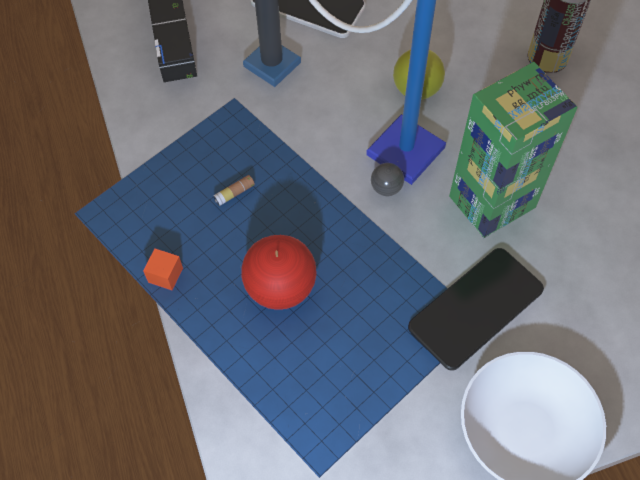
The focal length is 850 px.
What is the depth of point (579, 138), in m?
1.059
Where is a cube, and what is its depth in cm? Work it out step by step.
Pixel: (163, 269)
Edge pixels: (157, 285), (168, 253)
Size in pixels = sqrt((168 - 157)**2 + (285 - 253)**2) = 34 px
Actual size ~ 3.8 cm
Depth = focal length * actual size / size in pixels = 850 * 3.8 / 34 = 95.0 cm
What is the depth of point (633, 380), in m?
0.909
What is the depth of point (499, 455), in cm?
86.7
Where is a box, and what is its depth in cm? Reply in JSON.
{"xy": [510, 147], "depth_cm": 83.5}
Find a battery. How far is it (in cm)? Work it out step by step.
Pixel: (234, 190)
Edge pixels: (215, 201), (252, 179)
Size in pixels = sqrt((252 - 215)**2 + (201 - 179)**2) = 43 px
Actual size ~ 5.2 cm
Depth = focal length * actual size / size in pixels = 850 * 5.2 / 43 = 102.8 cm
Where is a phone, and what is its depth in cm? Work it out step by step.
Pixel: (475, 308)
Edge pixels: (454, 283), (498, 332)
Size in pixels = sqrt((498 - 454)**2 + (332 - 283)**2) = 66 px
Actual size ~ 7.3 cm
Depth = focal length * actual size / size in pixels = 850 * 7.3 / 66 = 94.0 cm
